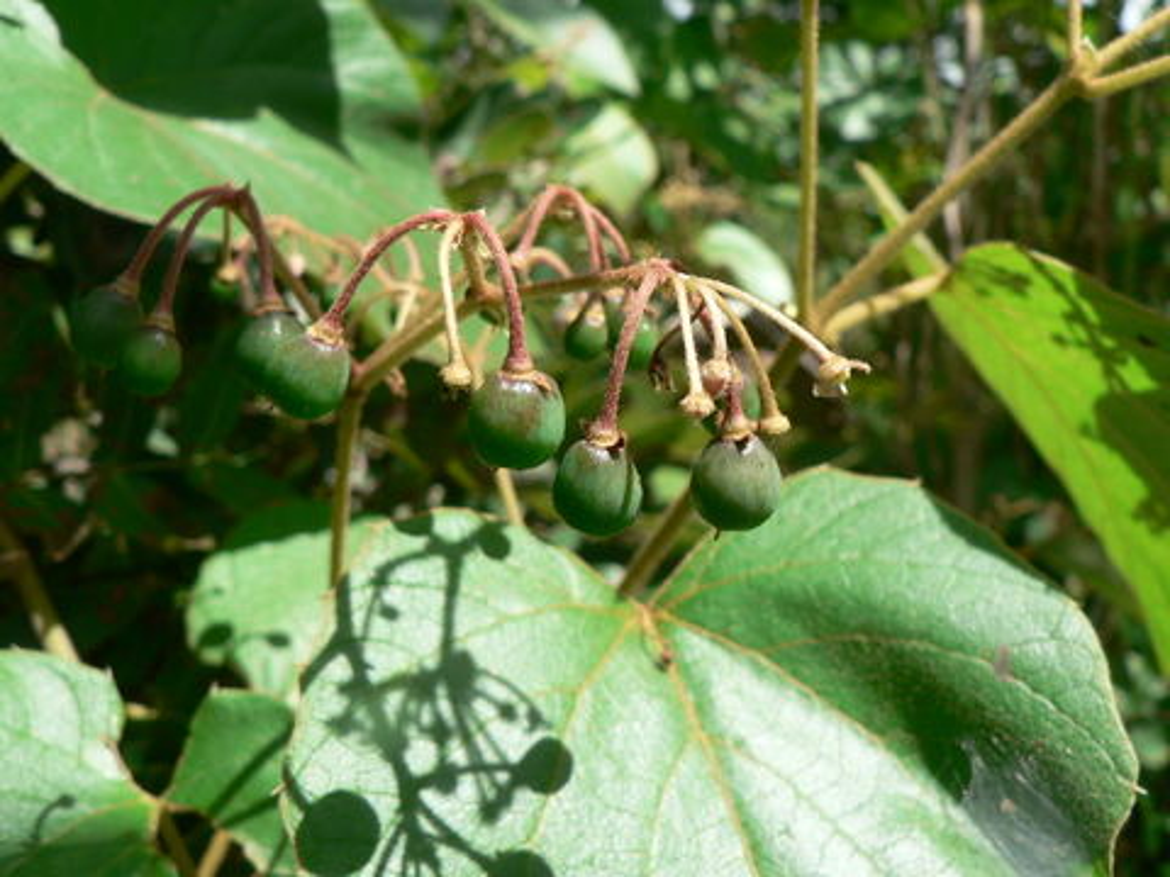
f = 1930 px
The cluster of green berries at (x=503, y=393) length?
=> About 75 mm.
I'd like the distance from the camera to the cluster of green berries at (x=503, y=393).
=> About 186 mm.
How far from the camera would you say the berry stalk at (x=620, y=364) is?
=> About 186 mm.
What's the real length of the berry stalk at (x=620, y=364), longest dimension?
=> About 18 mm.
